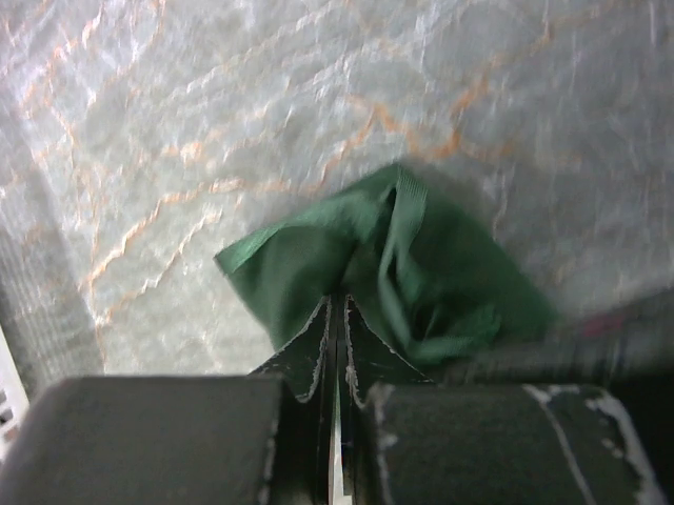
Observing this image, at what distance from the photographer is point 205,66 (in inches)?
6.01

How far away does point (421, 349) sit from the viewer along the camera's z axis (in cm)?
12.3

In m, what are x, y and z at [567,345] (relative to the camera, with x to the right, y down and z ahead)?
(0.042, 0.017, 0.078)

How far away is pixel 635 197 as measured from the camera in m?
0.119

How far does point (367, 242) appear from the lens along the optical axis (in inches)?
5.29

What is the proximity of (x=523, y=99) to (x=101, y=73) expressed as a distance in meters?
0.163

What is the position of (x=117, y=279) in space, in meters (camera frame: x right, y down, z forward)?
(-0.107, 0.012, 0.195)

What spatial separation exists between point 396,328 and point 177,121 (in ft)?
0.384

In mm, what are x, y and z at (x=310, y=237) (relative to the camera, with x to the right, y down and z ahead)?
(-11, -6, 139)

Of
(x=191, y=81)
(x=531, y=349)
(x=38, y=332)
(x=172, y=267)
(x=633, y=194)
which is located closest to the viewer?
(x=531, y=349)

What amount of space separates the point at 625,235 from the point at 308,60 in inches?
4.53

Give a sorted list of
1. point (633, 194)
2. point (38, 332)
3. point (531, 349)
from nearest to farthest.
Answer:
point (531, 349)
point (633, 194)
point (38, 332)

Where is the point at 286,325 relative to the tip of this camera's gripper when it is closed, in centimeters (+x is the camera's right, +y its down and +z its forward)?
(-1.9, 0.8, 0.4)

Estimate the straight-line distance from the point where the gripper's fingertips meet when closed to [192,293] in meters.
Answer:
0.073

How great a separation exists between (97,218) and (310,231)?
0.377ft

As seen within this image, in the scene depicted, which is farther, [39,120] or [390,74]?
[39,120]

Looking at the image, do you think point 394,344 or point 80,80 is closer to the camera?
point 394,344

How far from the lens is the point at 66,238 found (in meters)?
0.200

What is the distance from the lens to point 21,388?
0.752 feet

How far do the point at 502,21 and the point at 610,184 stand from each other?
0.057 m

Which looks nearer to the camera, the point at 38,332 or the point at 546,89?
the point at 546,89

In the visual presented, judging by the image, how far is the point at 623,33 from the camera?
11.0 centimetres

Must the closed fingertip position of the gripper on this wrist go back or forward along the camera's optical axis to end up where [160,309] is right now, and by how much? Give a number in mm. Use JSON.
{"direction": "forward", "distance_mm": 42}

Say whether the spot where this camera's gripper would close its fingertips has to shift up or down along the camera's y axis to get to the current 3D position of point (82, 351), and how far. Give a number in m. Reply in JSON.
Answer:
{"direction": "down", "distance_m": 0.033}

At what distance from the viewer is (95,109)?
17.4 cm

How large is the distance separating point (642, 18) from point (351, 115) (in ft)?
0.277

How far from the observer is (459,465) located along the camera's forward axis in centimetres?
3.0
